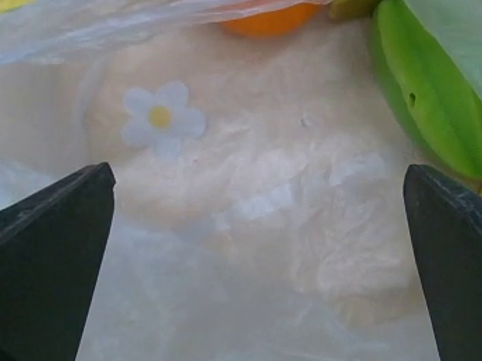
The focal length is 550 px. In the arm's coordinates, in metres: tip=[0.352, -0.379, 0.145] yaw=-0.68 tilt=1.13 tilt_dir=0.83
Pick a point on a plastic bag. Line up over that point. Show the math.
Plastic bag: pixel (258, 314)
Spot straight below the gripper: (241, 206)
Error right in the picture ≈ 0.008 m
Error up in the picture ≈ -0.050 m
Picture right, in the arm's axes = (cos(yaw), sin(yaw)) = (cos(-0.68), sin(-0.68)) = (0.778, -0.629)
Picture up, in the arm's axes = (-sin(yaw), cos(yaw)) = (0.629, 0.778)
Move = error right × picture right + error up × picture up = 0.008 × (0.778, -0.629) + (-0.050) × (0.629, 0.778) = (-0.025, -0.044) m
Goal = tip + move = (0.352, -0.379) + (-0.025, -0.044) = (0.327, -0.423) m
Distance to move = √((-0.025)² + (-0.044)²) = 0.051 m
Lined up before moving (within 0.02 m)? 0.051 ≥ 0.02, so no
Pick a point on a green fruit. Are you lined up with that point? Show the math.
Green fruit: pixel (435, 102)
Spot straight below the gripper: (241, 206)
Error right in the picture ≈ 0.087 m
Error up in the picture ≈ 0.045 m
Picture right, in the arm's axes = (cos(yaw), sin(yaw)) = (cos(-0.68), sin(-0.68)) = (0.778, -0.629)
Picture up, in the arm's axes = (-sin(yaw), cos(yaw)) = (0.629, 0.778)
Move = error right × picture right + error up × picture up = 0.087 × (0.778, -0.629) + 0.045 × (0.629, 0.778) = (0.096, -0.020) m
Goal = tip + move = (0.352, -0.379) + (0.096, -0.020) = (0.448, -0.399) m
Distance to move = √(0.096² + (-0.020)²) = 0.098 m
Lined up (within 0.02 m)? 0.098 ≥ 0.02, so no
